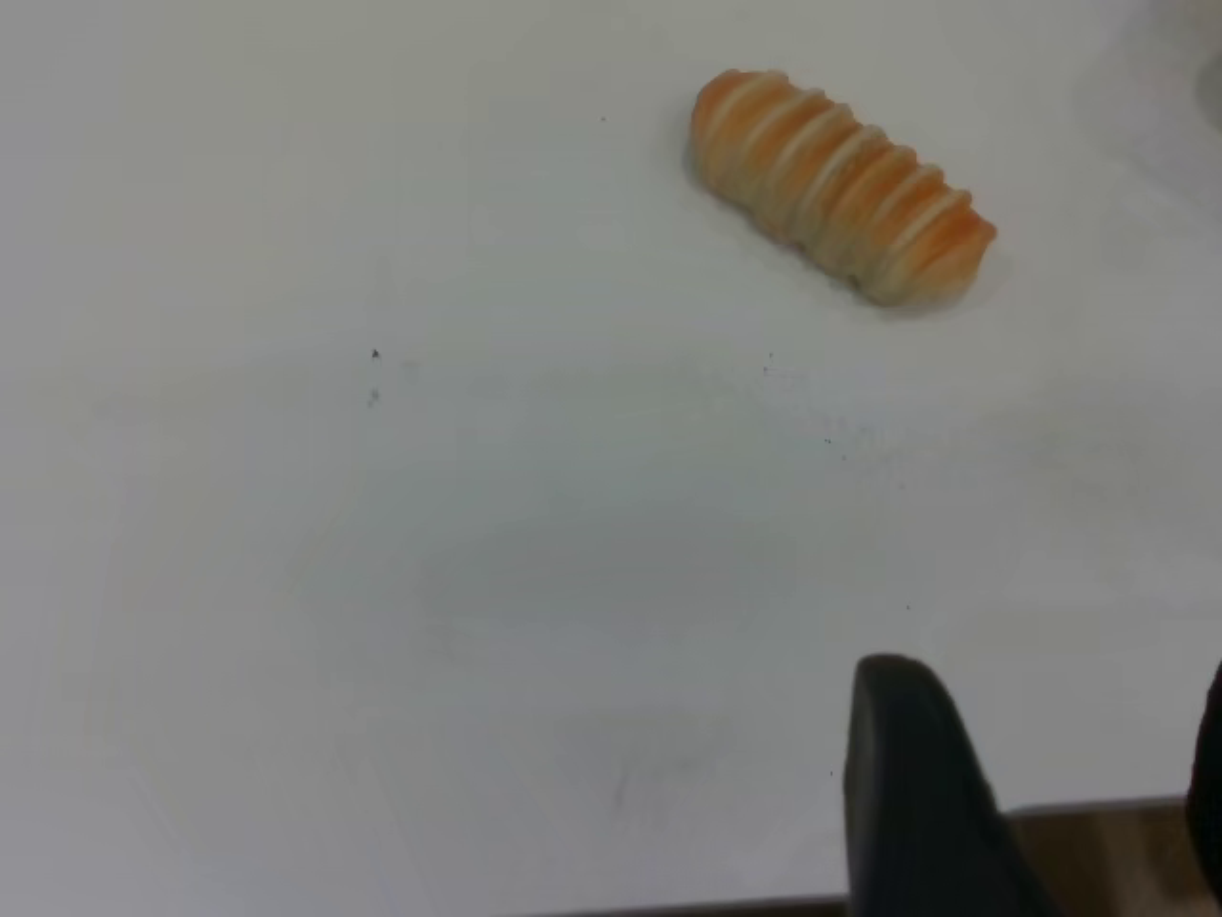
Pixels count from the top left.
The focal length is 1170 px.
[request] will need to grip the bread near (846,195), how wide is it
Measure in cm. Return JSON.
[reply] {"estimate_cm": 6.0}
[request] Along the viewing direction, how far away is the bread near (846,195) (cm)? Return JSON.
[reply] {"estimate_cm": 49.4}
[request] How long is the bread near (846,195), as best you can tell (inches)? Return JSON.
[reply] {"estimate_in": 5.8}
